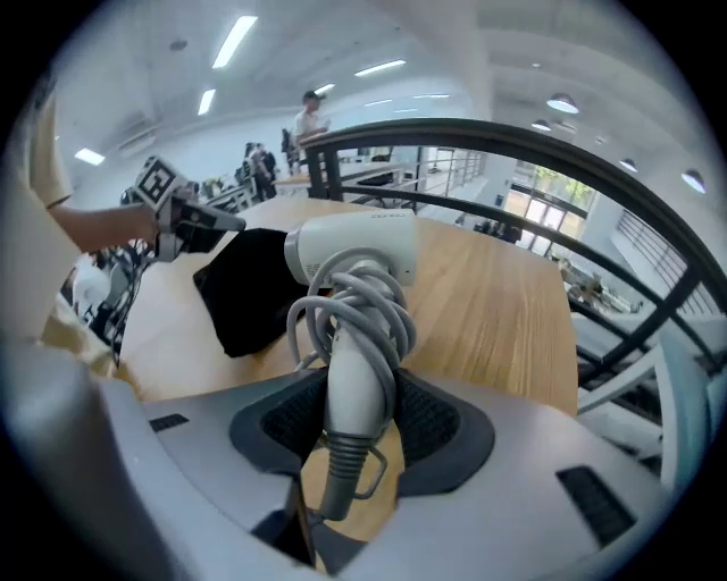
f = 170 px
(1) I need the actual distance from point (446, 280) to point (359, 252), not the on-screen one. Measure in centimeters.
Solution: 18.6 centimetres
(2) I need the actual distance from point (411, 268) to point (431, 367), not the on-screen one. Measure in centimeters.
Solution: 11.0 centimetres
(3) I need the actual distance from point (306, 241) to point (415, 382), not the on-screen one. Measure in centimeters.
Solution: 13.7 centimetres
